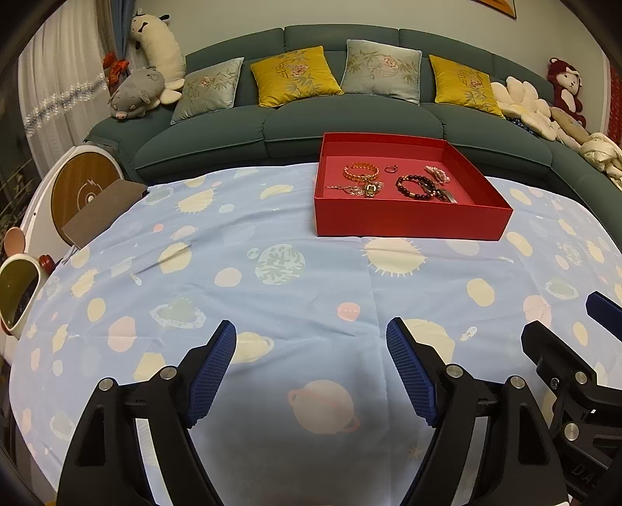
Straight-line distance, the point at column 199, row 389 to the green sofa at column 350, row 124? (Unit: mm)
895 mm
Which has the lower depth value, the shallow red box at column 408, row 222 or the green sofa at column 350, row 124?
the shallow red box
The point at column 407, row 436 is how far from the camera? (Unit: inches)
4.8 in
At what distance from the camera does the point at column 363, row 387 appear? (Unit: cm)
15.1 cm
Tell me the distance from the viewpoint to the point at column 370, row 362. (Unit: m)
0.164 m
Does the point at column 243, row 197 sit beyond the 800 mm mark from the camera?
nope
